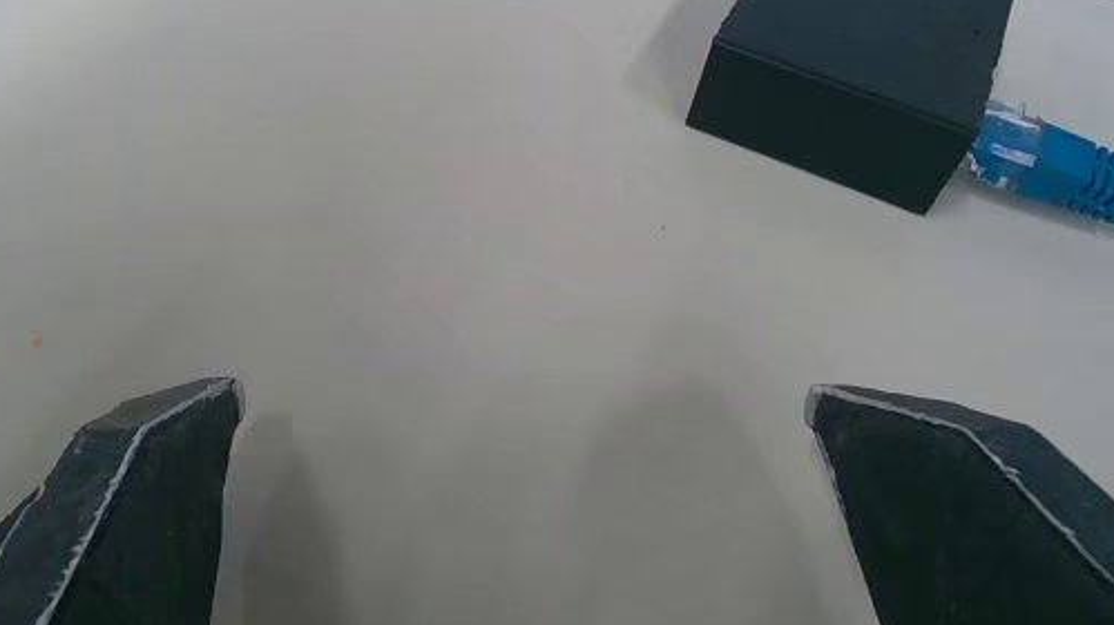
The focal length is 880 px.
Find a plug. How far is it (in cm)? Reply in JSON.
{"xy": [1061, 168], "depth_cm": 14.3}
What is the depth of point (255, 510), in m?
0.104
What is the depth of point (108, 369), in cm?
11.4
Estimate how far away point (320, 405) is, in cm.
11.3
